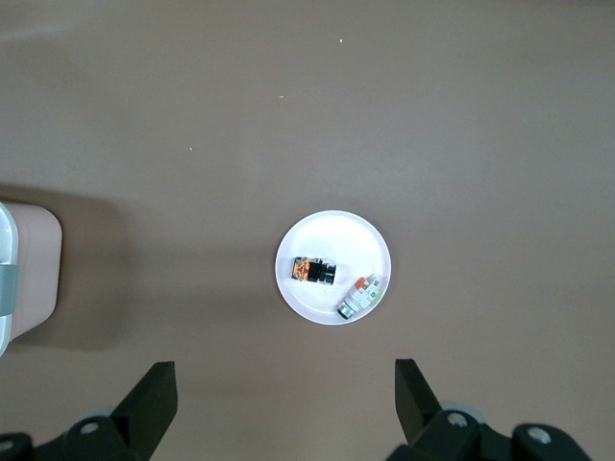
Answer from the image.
viewer distance to the surface at [406, 57] (cm) ... 58.7
the surface at [223, 107] depth (cm) ... 59.2
viewer distance to the white plate at [332, 235] (cm) ... 60.2
